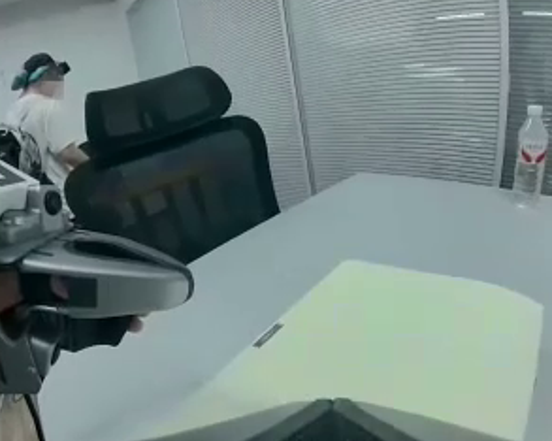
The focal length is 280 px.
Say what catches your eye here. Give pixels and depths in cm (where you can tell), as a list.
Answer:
- water bottle [535, 159]
- black office chair [174, 159]: 62.4 cm

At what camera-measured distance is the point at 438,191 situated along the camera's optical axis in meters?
0.635

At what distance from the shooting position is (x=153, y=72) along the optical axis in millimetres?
2419

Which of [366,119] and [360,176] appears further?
[366,119]

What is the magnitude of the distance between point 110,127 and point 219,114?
0.788ft

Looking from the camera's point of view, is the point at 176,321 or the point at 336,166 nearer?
the point at 176,321

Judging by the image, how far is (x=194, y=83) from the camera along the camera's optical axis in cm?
63.9

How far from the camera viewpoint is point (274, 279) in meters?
0.428

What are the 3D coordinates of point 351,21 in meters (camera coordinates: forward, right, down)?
(1.116, 0.284, -0.869)

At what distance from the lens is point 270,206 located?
0.778 metres

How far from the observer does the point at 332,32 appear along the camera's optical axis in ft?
3.937

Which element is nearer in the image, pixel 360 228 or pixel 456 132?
pixel 360 228

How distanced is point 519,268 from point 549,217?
228 mm

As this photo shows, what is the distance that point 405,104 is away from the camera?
1088mm

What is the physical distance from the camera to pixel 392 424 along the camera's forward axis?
0.072m

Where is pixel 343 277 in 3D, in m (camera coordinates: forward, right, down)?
(0.317, 0.077, 0.066)

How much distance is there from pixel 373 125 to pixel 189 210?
0.946 meters

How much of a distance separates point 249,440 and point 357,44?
1.397 meters
